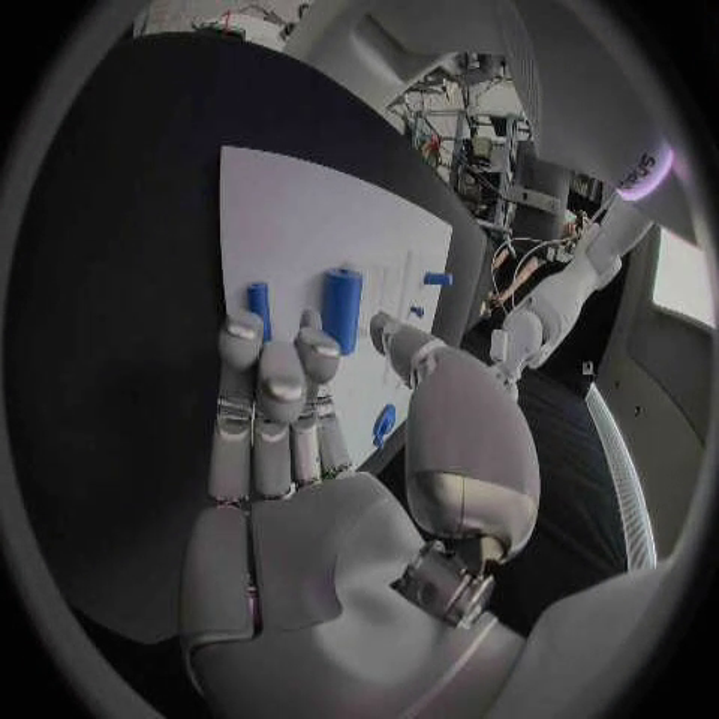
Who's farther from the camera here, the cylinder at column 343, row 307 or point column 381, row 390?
The more distant is point column 381, row 390.

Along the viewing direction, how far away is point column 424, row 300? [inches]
Maybe 13.1 inches.

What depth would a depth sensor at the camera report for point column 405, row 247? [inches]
Point column 405, row 247 sits about 9.4 inches away.

